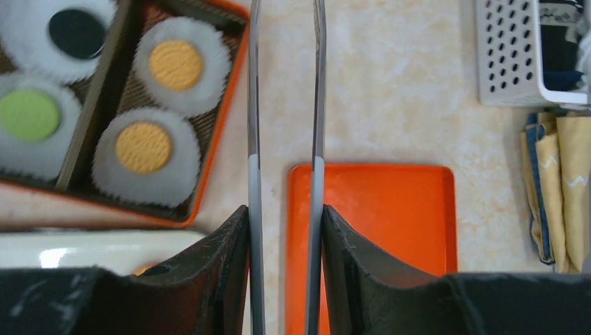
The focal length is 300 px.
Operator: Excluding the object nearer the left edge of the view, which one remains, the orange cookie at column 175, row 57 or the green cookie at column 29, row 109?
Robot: The orange cookie
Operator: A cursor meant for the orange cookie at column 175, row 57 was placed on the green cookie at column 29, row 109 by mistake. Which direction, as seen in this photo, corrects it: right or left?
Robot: Right
